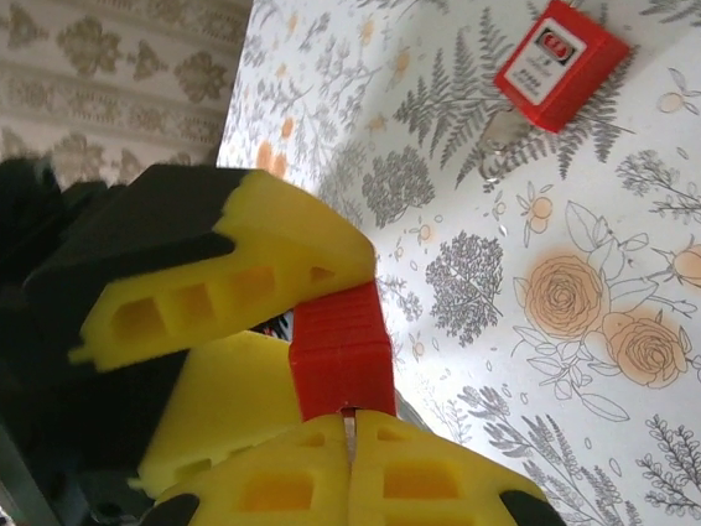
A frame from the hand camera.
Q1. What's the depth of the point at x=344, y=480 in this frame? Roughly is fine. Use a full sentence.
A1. The distance from the camera to the point at x=344, y=480 is 3 in.

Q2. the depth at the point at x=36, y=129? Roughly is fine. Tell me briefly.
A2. The depth at the point at x=36, y=129 is 23 in.

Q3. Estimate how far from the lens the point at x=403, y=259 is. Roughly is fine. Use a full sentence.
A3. Relative to the camera, the point at x=403, y=259 sits at a depth of 12 in.

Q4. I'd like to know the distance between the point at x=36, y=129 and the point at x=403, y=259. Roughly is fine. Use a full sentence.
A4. The direct distance between the point at x=36, y=129 and the point at x=403, y=259 works out to 21 in.

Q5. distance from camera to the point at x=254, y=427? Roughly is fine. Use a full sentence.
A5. The camera is separated from the point at x=254, y=427 by 5 in.

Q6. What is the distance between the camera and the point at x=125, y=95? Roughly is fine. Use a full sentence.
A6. The z-distance from the camera to the point at x=125, y=95 is 24 in.

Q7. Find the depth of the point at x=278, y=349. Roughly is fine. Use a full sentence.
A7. The distance from the camera to the point at x=278, y=349 comes out to 6 in.

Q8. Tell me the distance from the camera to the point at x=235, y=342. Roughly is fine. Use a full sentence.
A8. The z-distance from the camera to the point at x=235, y=342 is 6 in.

